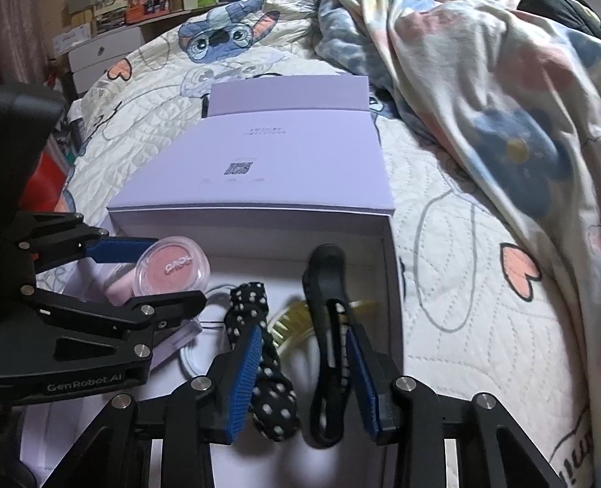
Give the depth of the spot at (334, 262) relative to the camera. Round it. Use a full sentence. Along the camera's viewing axis, the spot at (334, 262) is 6 in out.
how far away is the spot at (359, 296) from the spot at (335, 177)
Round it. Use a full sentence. Taking depth into account, the spot at (335, 177) and the spot at (359, 296) are 3 in apart.
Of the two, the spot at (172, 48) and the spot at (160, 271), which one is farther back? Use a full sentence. Of the spot at (172, 48) and the spot at (160, 271), the more remote from the camera is the spot at (172, 48).
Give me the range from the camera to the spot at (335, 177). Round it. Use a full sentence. The spot at (335, 177) has a depth from the camera of 7 in.
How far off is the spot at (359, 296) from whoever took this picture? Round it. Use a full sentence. From where the picture was taken, the spot at (359, 296) is about 7 in away.
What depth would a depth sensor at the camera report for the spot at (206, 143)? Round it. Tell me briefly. The spot at (206, 143) sits 10 in from the camera.
